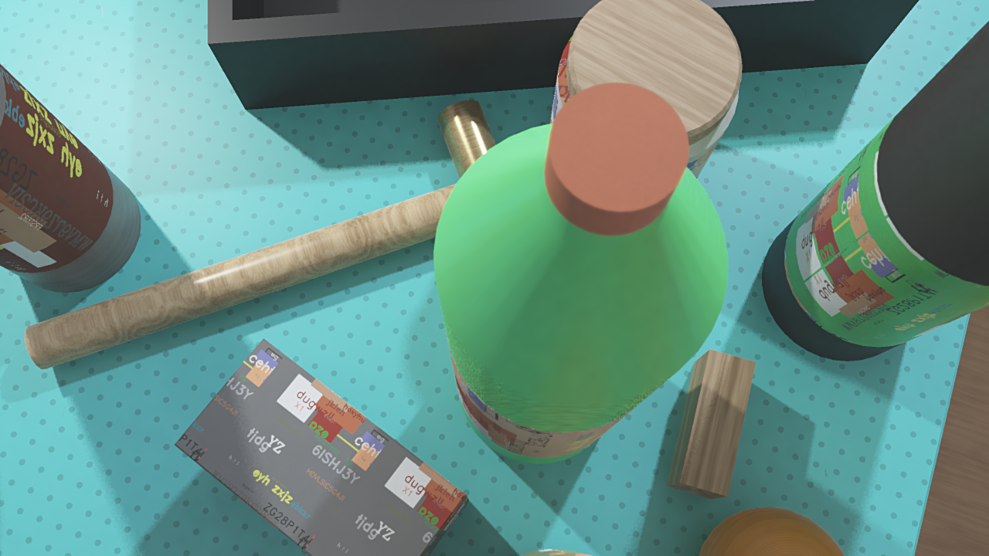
Along the camera's viewing axis, the bottle at (577, 272) is twenty-two centimetres out.
Ranking the box at (318, 465) and the hammer at (263, 262) by depth, the farther comes out as the hammer.
Between the block at (712, 425) and the bottle at (577, 272), the distance is twenty-six centimetres.
The real-world distance between the box at (318, 465) and the hammer at (263, 262) is approximately thirteen centimetres.
The segment joining pixel (51, 420) and pixel (281, 116) has a length of twenty-one centimetres.
